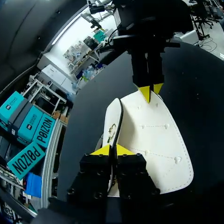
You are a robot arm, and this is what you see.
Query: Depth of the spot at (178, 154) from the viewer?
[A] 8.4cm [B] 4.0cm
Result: [A]
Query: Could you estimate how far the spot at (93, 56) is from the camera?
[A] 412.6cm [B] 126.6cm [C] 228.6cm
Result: [A]
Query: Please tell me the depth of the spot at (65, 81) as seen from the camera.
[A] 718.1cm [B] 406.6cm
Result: [B]
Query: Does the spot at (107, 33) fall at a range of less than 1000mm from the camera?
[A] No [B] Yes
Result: [A]
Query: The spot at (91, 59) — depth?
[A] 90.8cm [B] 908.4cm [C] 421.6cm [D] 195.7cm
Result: [C]
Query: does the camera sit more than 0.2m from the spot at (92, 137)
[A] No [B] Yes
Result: [B]
